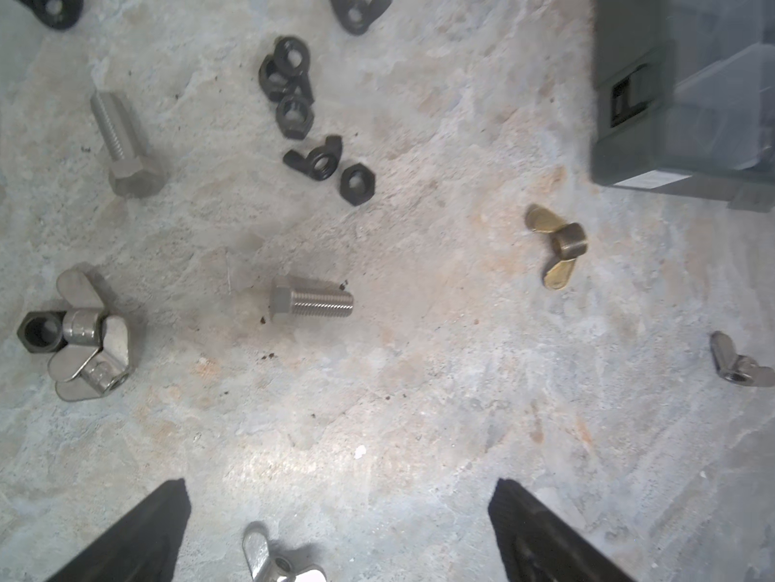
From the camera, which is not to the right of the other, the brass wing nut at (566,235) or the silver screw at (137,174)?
the silver screw
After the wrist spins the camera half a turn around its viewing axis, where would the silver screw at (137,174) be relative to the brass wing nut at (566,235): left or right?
right
